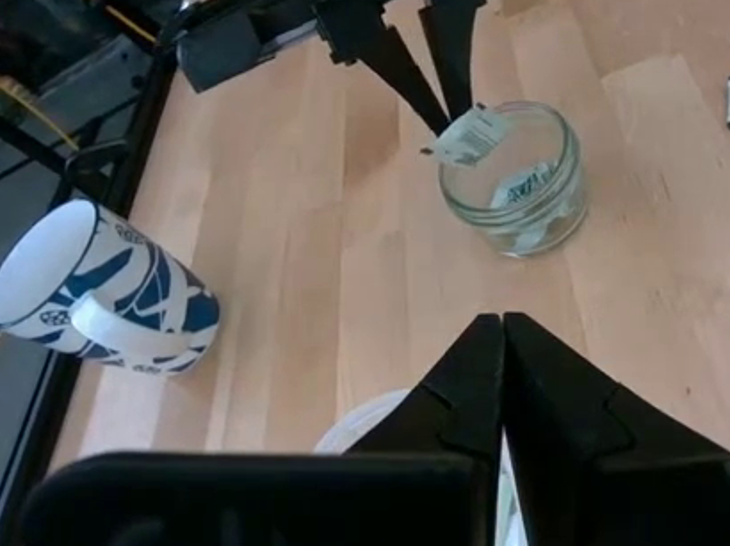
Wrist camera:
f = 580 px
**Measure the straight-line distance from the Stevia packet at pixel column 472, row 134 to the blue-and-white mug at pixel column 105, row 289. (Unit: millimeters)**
218 millimeters

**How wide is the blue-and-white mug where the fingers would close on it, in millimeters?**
82 millimeters

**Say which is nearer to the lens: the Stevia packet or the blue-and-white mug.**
the Stevia packet

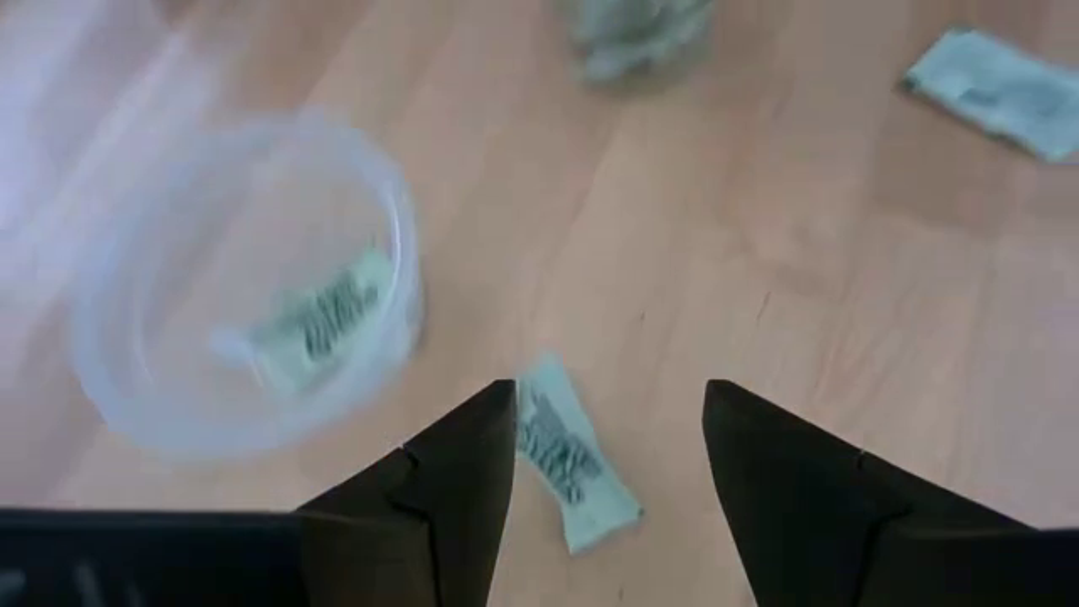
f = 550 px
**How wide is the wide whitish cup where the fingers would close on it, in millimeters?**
104 millimeters

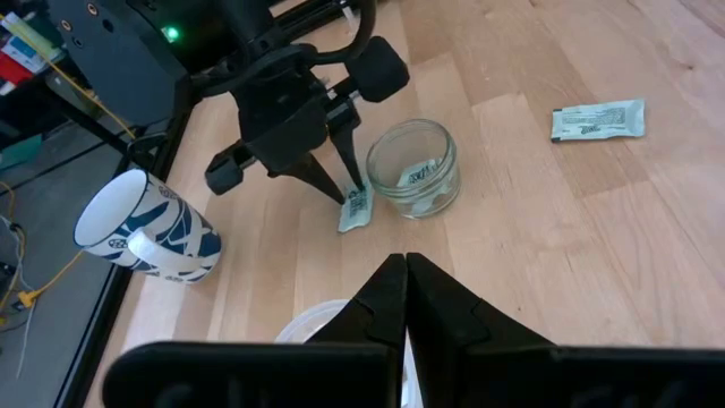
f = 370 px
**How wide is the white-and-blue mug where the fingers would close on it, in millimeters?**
77 millimeters

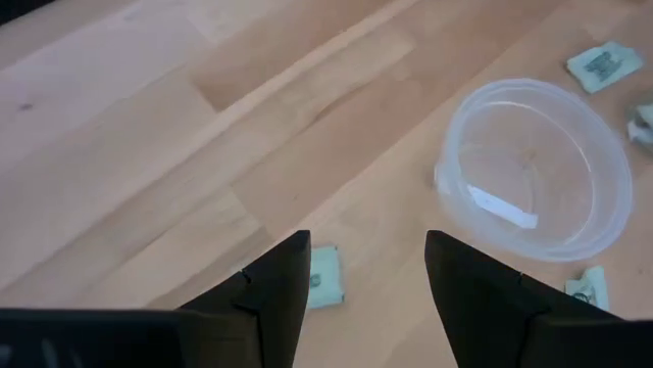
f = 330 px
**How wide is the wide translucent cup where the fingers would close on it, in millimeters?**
108 millimeters

